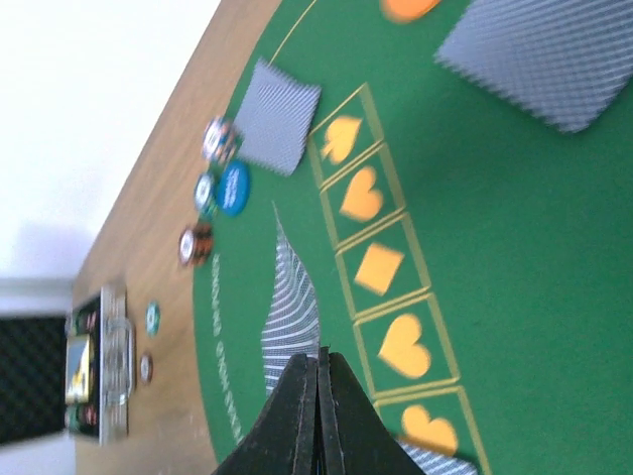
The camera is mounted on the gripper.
[request] Which object, point x=342, y=148 or point x=205, y=225, has more distance to the camera? Answer in a sentence.
[reply] That's point x=205, y=225.
[request] What's the extra depth of point x=104, y=137 beyond point x=370, y=462? Tell me briefly.
[reply] Close to 499 mm.
[request] what is distance of point x=44, y=183 to the camera
Tell me briefly.
[reply] Roughly 589 mm.
[request] Point x=175, y=459 vs point x=572, y=369, which is nearer the lens? Tell me briefly.
[reply] point x=572, y=369
